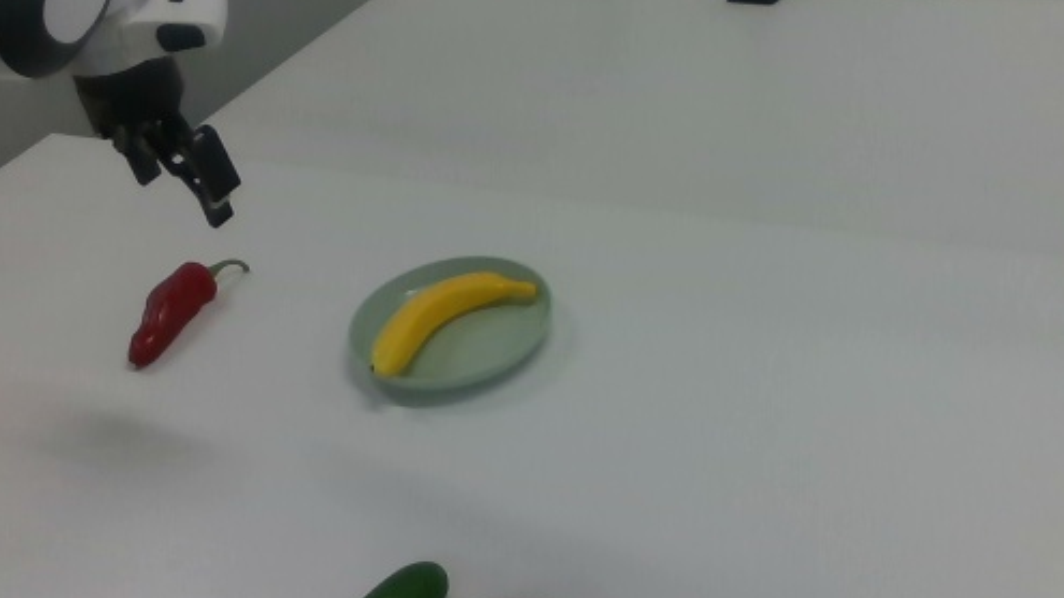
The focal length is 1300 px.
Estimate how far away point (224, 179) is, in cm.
103.5
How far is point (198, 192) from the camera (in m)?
1.04
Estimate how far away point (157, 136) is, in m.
1.02
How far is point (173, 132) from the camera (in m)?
1.01
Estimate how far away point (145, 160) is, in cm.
111.1
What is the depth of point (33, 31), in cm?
81.7
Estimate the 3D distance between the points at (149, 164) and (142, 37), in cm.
20.1
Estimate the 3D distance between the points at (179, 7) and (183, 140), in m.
0.11
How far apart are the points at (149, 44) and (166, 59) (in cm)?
4.3
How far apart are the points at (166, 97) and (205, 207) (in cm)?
10.3
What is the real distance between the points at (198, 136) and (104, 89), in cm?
7.6
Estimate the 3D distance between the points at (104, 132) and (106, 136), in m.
0.005
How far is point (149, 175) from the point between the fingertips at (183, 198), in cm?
4.3
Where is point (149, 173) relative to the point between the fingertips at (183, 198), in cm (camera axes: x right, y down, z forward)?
-3.4, -2.3, 1.5
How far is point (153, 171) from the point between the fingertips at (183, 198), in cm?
4.4
